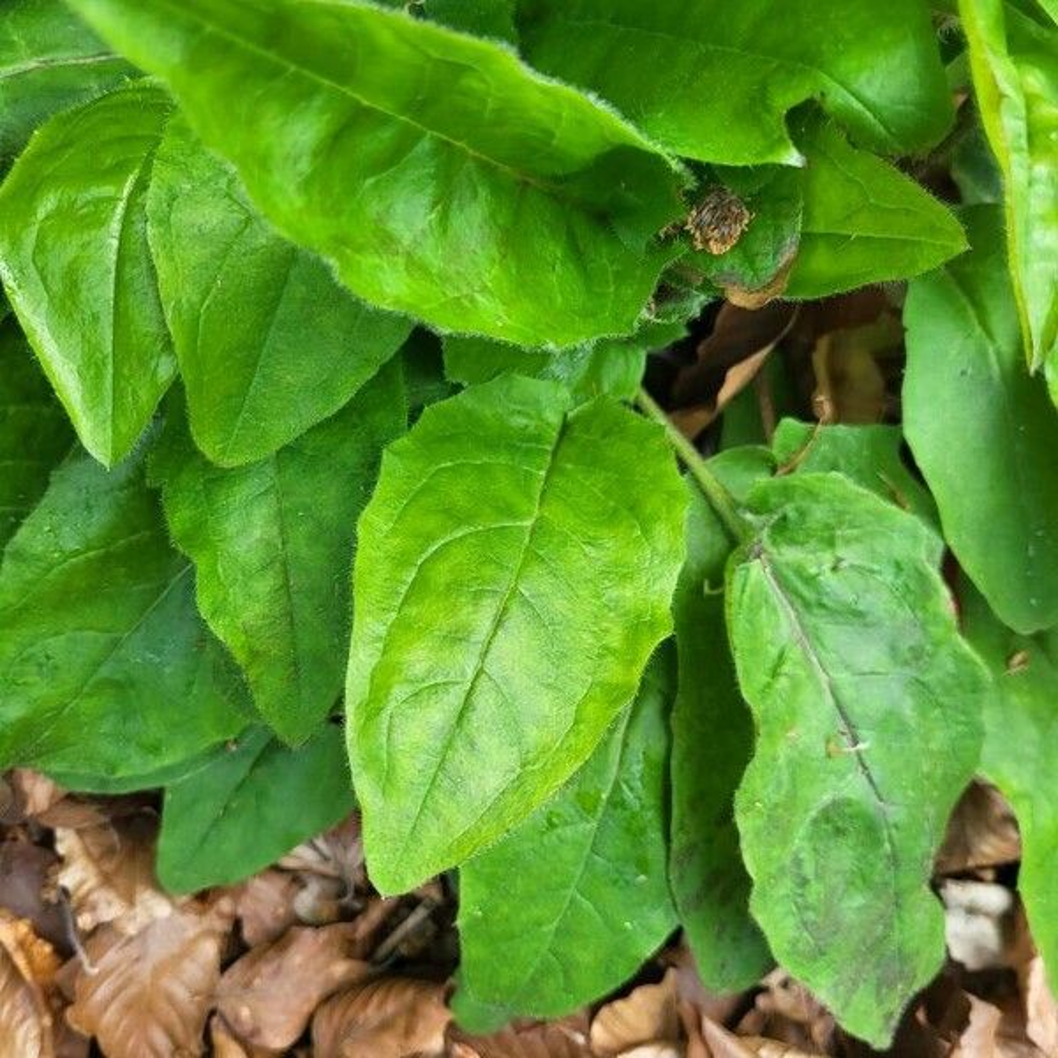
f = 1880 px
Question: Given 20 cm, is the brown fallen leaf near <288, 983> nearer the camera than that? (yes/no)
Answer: no

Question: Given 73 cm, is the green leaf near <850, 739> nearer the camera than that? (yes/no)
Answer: yes

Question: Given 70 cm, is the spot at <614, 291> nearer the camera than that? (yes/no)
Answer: yes

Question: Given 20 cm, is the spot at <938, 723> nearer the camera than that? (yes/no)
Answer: no

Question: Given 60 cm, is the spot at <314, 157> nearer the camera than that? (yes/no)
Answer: yes

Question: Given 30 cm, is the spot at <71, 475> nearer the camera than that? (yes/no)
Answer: no

